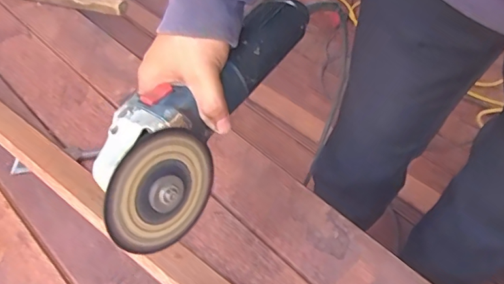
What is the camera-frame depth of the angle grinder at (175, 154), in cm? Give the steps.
Edge pixels: (272, 0), (126, 251)
Actual size across the view: about 26.4 cm
Apparent size = sqrt((272 - 126)^2 + (251 - 0)^2) = 290 px
Focal length: about 470 px
Depth = focal length * actual size / apparent size = 470 * 26.4 / 290 = 42.8 cm
